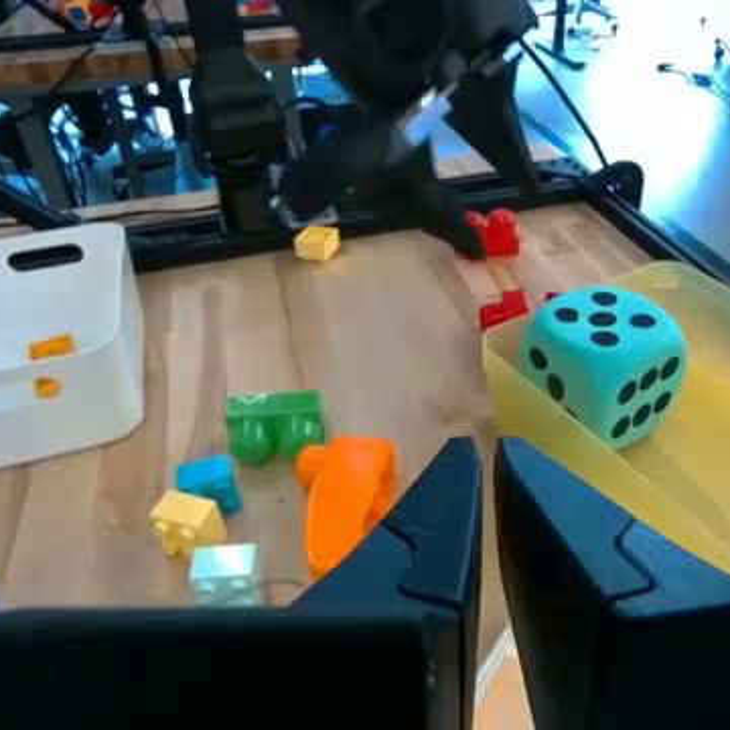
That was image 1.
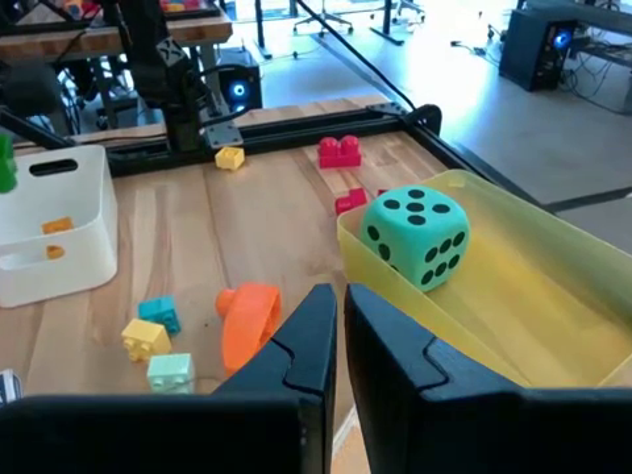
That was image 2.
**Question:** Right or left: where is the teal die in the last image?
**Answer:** right

